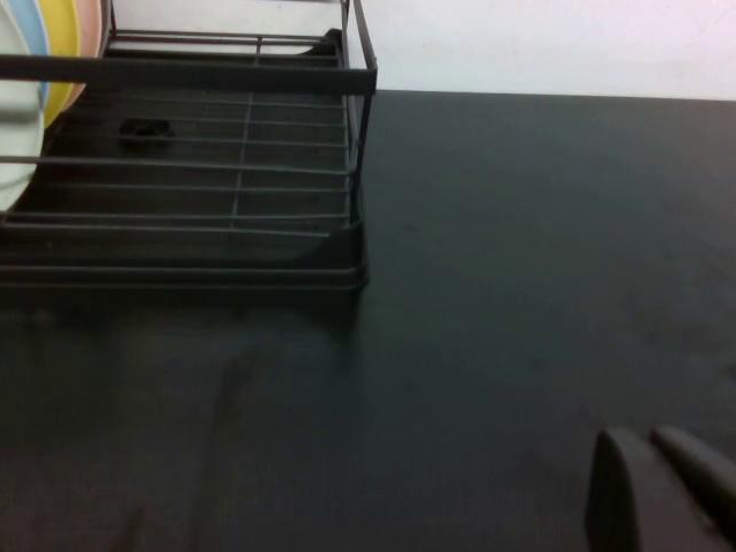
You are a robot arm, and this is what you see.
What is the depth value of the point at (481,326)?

approximately 410 millimeters

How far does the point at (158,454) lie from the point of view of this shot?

approximately 323 millimeters

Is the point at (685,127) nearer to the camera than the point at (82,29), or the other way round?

the point at (82,29)

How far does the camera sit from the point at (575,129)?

approximately 607 millimeters

